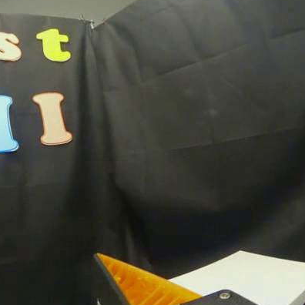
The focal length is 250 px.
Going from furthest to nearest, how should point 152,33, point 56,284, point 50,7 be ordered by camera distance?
point 50,7
point 152,33
point 56,284

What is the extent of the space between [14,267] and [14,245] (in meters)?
0.119

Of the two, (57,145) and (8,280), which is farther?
(57,145)

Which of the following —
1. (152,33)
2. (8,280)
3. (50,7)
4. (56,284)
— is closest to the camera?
(8,280)

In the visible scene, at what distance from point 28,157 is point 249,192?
891mm

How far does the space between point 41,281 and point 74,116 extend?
0.913 meters

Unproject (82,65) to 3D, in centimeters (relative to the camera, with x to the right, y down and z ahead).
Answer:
(-36.4, -57.3, 132.4)

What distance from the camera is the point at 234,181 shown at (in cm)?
82.2

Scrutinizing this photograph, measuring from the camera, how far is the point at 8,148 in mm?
935

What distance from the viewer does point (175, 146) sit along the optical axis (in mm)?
985

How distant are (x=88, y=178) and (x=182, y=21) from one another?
94.1 centimetres

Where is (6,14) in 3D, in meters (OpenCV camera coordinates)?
(-0.779, -1.008, 1.147)

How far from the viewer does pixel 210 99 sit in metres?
0.916

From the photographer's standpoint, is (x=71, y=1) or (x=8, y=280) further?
(x=71, y=1)

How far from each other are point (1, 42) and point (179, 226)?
4.351 ft

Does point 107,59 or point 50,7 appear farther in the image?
point 50,7

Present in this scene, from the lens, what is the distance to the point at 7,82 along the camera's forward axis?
1008 mm

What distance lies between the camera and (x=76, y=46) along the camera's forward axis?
1351 mm

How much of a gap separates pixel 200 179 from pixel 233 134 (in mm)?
210

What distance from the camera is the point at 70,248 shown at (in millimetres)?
1026

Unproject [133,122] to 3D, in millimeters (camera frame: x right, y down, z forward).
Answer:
(-81, -149, 1127)

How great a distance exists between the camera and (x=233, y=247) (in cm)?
80.7

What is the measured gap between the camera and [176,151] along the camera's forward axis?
3.204 feet
